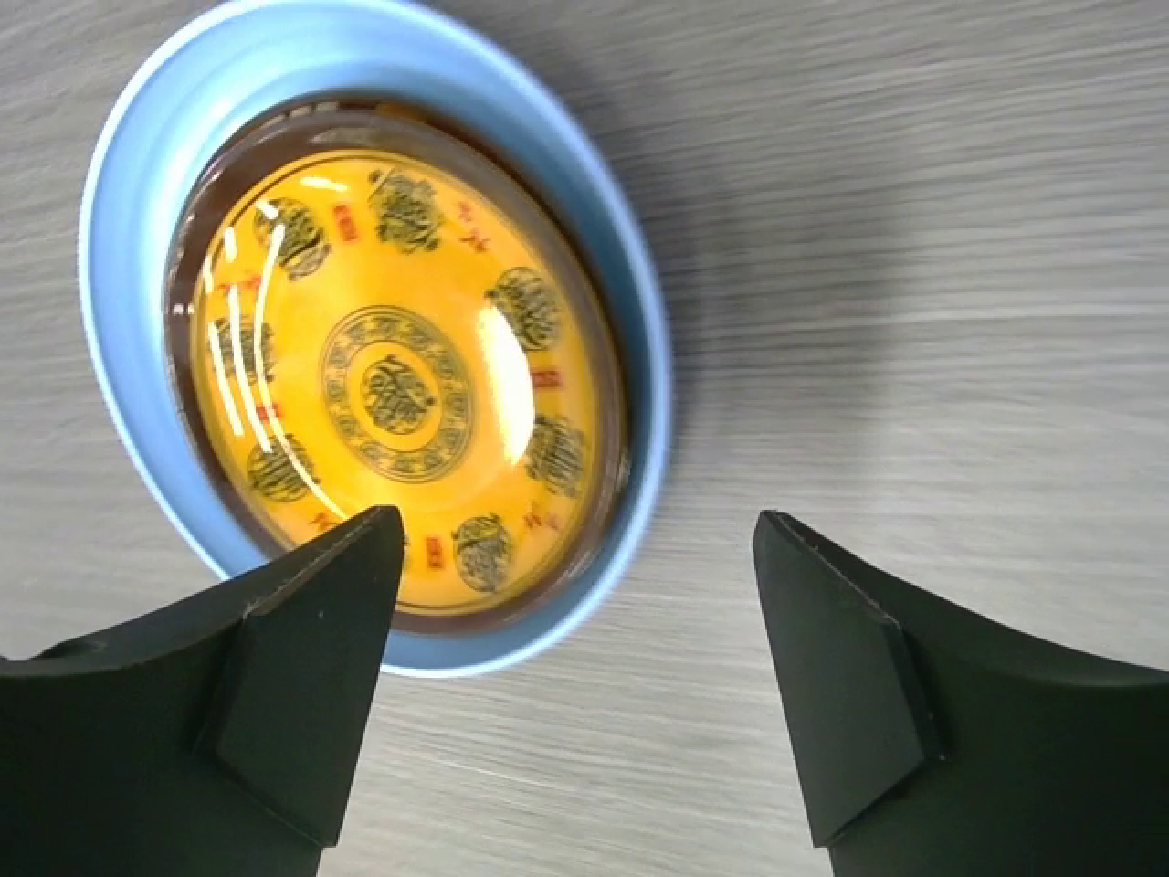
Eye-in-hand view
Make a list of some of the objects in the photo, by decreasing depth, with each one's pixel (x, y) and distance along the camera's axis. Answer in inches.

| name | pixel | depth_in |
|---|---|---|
| yellow plate | [366, 309] | 8.1 |
| light blue bowl | [243, 59] | 7.5 |

